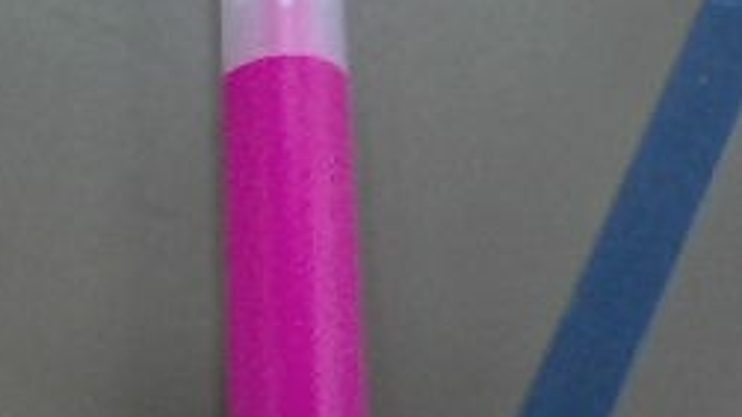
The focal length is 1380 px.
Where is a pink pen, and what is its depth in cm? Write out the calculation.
Location: (294, 303)
Opposite edges: (229, 298), (359, 292)
Span in pixels = √((359 - 229)² + (298 - 292)²) = 130 px
Actual span ≈ 1.5 cm
Depth = focal length × actual span / span in pixels = 1380 × 1.5 / 130 = 15.9 cm
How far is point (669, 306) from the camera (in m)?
0.169
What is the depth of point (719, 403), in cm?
16.5
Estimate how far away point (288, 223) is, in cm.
15.8
